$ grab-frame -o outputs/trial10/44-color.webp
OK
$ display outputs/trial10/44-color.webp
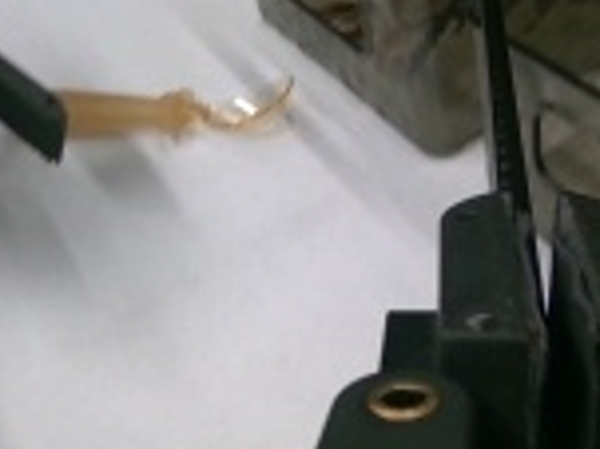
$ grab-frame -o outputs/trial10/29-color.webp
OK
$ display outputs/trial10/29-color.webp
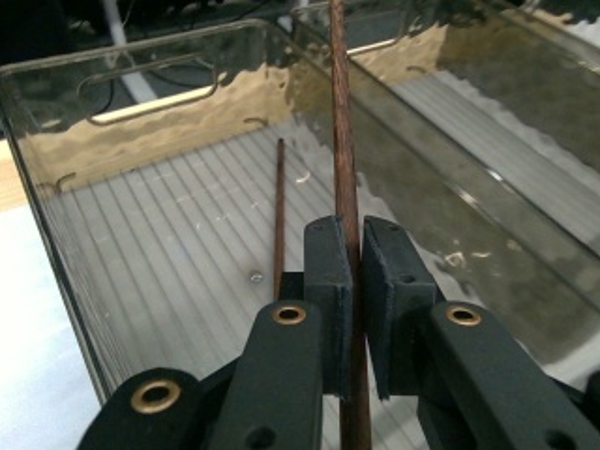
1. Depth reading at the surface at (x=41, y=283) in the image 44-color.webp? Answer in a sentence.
It's 13.0 inches away.
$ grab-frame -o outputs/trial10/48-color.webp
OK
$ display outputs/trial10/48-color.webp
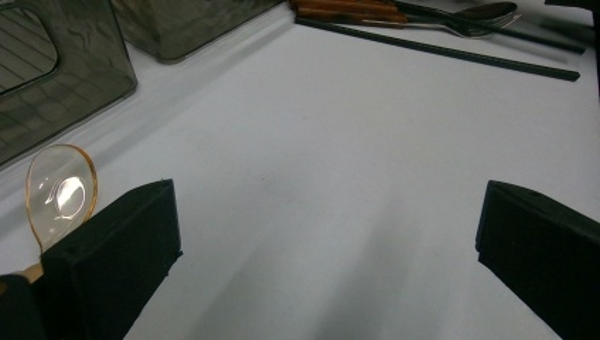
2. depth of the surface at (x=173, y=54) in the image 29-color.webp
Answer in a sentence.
Its depth is about 9.8 inches.
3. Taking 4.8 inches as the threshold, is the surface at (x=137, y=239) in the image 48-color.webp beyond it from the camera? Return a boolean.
False
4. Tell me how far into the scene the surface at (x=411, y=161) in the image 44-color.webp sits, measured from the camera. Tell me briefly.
Estimated at 13.0 inches.
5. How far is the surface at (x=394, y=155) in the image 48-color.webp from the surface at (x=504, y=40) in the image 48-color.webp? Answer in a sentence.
My estimate is 8.1 inches.
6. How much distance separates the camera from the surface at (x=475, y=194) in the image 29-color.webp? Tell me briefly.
7.6 inches or so.
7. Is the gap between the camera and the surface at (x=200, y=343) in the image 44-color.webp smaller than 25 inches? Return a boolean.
True
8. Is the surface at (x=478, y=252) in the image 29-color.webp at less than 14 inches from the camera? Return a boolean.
True
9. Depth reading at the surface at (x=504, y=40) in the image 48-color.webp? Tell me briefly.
Looks like 11.2 inches.
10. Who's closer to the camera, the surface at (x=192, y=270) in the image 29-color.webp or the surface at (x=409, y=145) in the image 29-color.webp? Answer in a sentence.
The surface at (x=409, y=145) in the image 29-color.webp is nearer the lens.
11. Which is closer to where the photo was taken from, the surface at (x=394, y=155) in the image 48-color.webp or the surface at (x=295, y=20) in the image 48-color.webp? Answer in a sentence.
The closer one is the surface at (x=394, y=155) in the image 48-color.webp.
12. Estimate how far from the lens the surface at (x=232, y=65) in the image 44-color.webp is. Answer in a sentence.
I'd estimate 15.9 inches.
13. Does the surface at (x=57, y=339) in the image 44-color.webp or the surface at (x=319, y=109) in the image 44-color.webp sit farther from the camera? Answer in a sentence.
The surface at (x=319, y=109) in the image 44-color.webp sits farther back.
